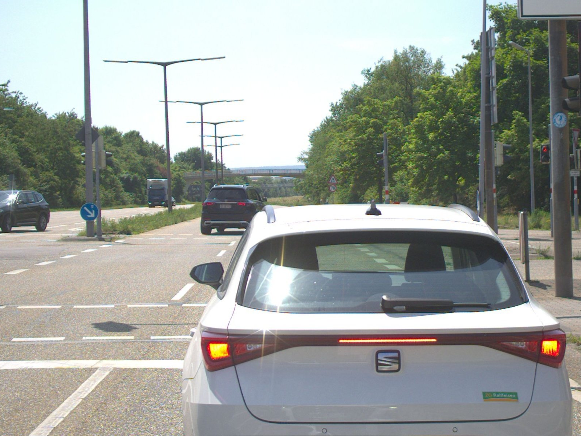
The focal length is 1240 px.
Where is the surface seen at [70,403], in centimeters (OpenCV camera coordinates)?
(-160, 134, 908)

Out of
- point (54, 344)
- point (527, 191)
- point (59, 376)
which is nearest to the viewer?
point (59, 376)

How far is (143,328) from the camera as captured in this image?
13790mm

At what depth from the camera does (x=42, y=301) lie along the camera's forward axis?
17.3 m

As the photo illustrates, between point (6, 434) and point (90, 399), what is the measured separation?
1.43 metres

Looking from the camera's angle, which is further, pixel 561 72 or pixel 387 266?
pixel 561 72

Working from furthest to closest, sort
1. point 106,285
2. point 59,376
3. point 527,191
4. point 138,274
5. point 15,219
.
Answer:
point 527,191 → point 15,219 → point 138,274 → point 106,285 → point 59,376

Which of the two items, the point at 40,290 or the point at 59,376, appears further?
the point at 40,290

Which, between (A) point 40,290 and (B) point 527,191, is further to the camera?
(B) point 527,191

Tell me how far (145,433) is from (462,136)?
58.3m

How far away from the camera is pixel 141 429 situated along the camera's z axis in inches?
317

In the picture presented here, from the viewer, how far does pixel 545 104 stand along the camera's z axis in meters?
59.8

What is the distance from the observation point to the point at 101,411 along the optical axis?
28.3ft

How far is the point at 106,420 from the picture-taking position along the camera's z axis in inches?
329

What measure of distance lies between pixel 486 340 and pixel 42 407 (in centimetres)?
486

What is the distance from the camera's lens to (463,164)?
208ft

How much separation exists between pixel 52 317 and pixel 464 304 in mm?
11007

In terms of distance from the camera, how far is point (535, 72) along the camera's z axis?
60.3 m

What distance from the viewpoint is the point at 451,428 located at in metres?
4.74

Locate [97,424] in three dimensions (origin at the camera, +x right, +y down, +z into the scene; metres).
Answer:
(-1.28, 1.36, 8.27)

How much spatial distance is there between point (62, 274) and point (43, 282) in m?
1.75

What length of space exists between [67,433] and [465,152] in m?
57.3

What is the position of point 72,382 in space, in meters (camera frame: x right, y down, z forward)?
(-1.74, 1.30, 9.94)
